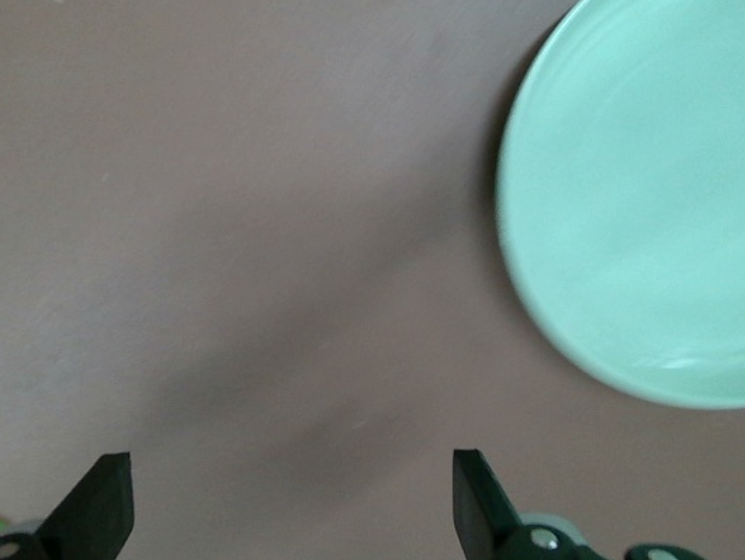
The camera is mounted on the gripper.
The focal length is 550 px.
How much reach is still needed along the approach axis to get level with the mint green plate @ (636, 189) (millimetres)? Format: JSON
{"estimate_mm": 86}
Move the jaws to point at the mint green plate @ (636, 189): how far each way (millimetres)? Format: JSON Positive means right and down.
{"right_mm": 149, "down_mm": -83}
